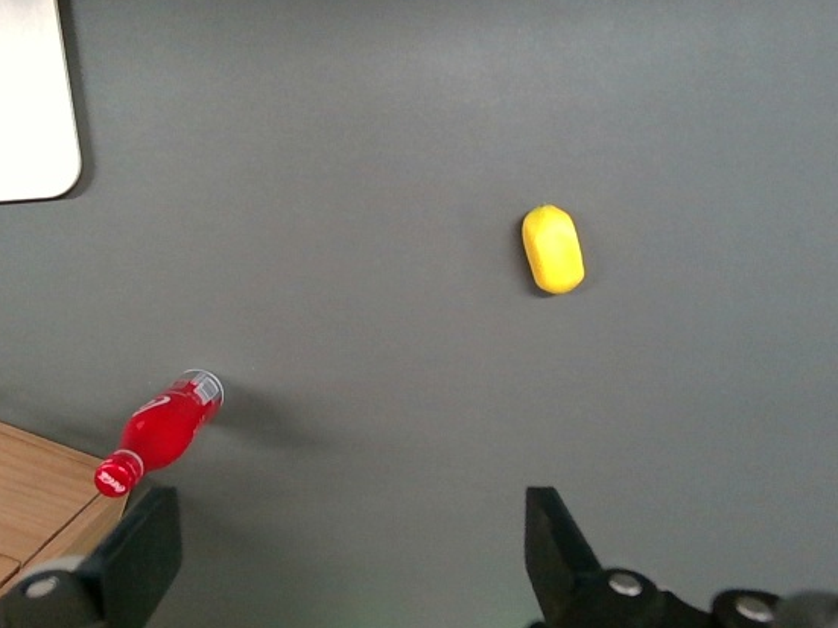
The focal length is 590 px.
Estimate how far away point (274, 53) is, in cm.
53.0
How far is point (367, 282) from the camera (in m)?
0.571
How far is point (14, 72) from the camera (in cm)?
53.1
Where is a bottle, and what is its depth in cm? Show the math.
Position in the image: (160, 429)
Endpoints: (136, 412), (179, 455)
Span in pixels = sqrt((179 - 136)**2 + (455 - 412)**2) = 61 px
Actual span ~ 5.0 cm
Distance from the camera = focal length * actual span / span in pixels = 590 * 5.0 / 61 = 48.4 cm
